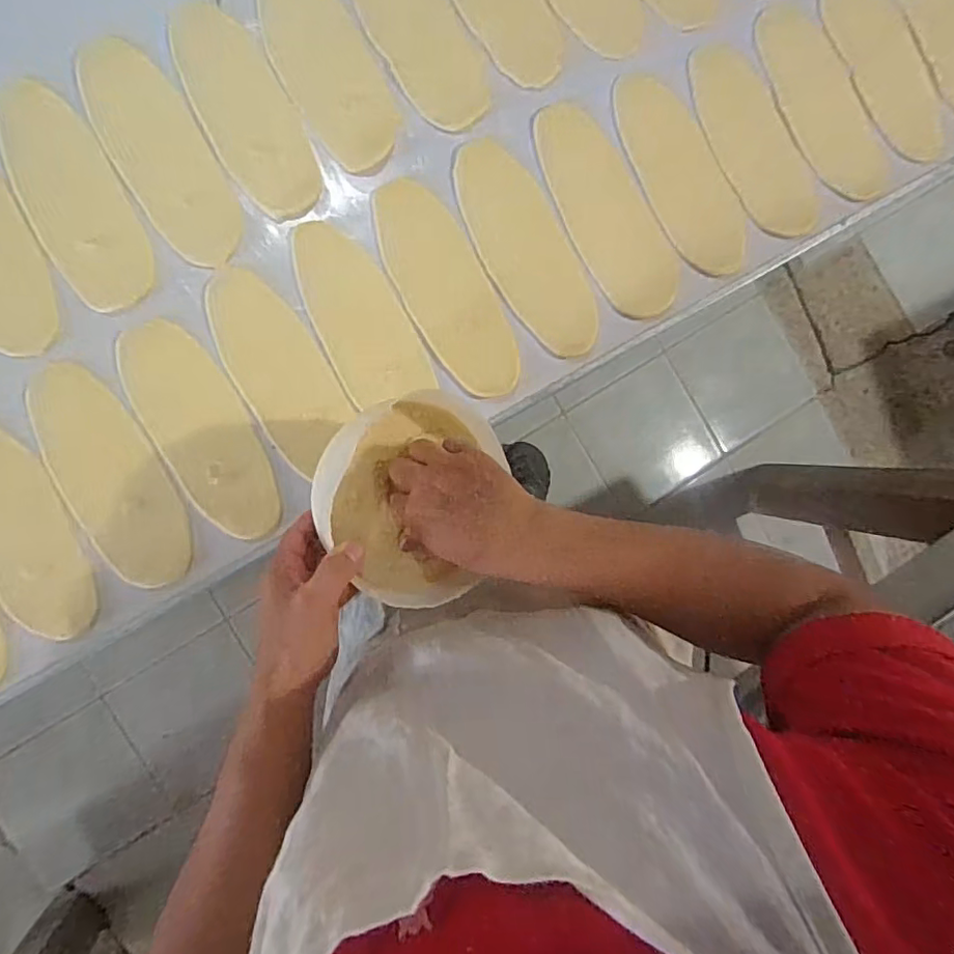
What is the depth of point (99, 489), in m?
0.555
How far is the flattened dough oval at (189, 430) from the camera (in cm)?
57.1
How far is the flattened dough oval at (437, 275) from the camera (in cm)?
58.6
